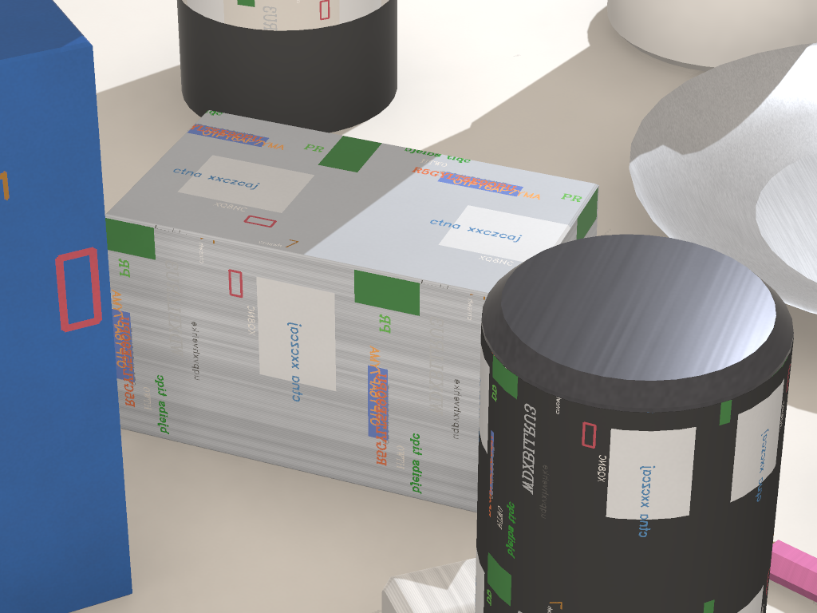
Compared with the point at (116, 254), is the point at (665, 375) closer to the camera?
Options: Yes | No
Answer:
Yes
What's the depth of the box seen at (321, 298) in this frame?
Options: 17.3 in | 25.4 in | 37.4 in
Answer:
25.4 in
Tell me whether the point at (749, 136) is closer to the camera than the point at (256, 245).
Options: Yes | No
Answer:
No
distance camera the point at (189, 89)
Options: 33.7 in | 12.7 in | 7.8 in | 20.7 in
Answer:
33.7 in
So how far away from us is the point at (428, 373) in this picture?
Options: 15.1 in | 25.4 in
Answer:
25.4 in
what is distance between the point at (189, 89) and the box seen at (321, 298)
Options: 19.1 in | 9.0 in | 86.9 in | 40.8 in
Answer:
9.0 in
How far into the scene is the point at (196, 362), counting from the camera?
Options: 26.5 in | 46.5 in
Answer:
26.5 in
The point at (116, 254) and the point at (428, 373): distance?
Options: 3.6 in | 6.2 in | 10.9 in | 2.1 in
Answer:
3.6 in
